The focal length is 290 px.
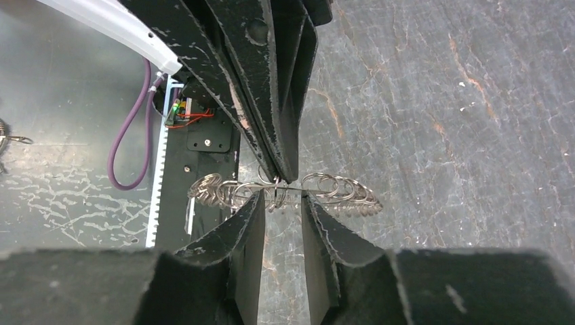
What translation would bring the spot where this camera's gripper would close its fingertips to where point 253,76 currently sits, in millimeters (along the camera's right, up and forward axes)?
(-11, 50, -38)

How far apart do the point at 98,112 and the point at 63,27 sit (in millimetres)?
177

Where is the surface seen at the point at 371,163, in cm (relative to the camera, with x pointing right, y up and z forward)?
(14.0, 0.0, 47.7)

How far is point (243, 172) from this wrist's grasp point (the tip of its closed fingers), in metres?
0.326

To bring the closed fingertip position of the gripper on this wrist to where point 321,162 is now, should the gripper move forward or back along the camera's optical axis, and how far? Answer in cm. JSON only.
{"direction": "forward", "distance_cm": 32.6}

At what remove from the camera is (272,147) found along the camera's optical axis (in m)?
0.135

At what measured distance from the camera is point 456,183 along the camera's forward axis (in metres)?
0.474

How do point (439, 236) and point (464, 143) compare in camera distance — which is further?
point (464, 143)

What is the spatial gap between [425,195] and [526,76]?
0.293 meters

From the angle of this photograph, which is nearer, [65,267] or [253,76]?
[65,267]

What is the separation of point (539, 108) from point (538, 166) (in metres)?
0.104

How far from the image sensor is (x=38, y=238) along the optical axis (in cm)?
43.6

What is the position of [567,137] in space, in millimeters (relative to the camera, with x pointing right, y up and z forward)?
(480, 45, 496)

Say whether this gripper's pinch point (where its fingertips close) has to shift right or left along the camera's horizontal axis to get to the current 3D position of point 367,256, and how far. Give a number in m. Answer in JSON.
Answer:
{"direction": "right", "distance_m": 0.022}

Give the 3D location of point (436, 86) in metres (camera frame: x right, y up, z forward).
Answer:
(0.262, 0.135, 0.508)

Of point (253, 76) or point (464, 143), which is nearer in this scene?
point (253, 76)

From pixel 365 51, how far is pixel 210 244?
0.515 metres

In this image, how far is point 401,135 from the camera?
19.22 inches

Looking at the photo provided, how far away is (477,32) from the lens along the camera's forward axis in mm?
532

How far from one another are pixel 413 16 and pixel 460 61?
0.119 meters

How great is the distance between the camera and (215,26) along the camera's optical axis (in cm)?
10.3

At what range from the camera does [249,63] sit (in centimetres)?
10.8

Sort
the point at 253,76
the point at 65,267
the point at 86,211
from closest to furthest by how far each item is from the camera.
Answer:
the point at 65,267
the point at 253,76
the point at 86,211

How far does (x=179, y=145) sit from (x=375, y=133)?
12.68 inches

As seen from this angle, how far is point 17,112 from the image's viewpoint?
0.474 m

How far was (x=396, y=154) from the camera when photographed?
48.1 cm

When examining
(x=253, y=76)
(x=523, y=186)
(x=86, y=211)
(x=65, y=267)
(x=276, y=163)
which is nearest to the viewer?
(x=65, y=267)
